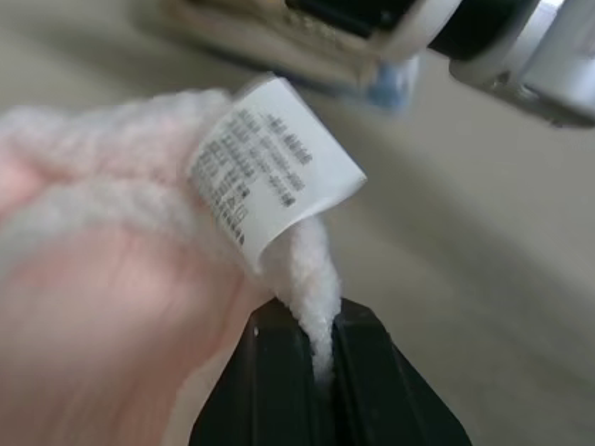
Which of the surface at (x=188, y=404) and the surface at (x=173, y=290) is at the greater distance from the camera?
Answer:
the surface at (x=173, y=290)
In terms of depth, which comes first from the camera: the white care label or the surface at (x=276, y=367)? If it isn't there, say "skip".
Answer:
the surface at (x=276, y=367)
